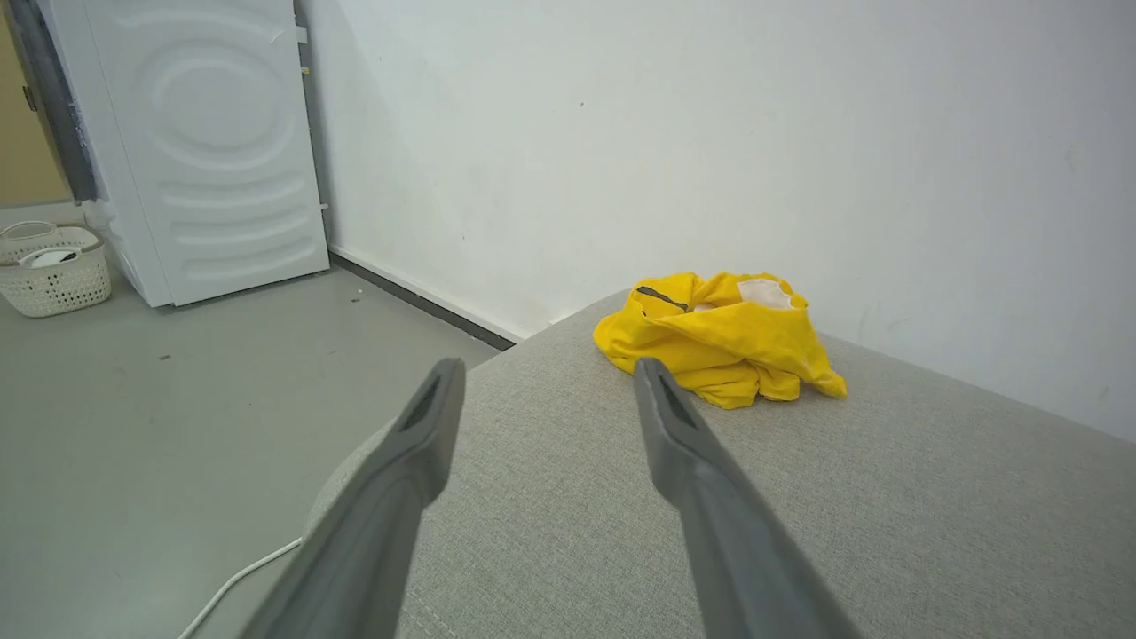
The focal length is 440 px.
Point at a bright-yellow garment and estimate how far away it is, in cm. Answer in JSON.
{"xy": [739, 349], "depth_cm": 31.6}
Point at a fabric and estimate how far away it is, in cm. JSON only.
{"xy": [948, 495], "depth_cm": 26.6}
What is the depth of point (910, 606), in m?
0.209
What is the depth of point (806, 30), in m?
0.533
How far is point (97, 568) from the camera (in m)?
0.562
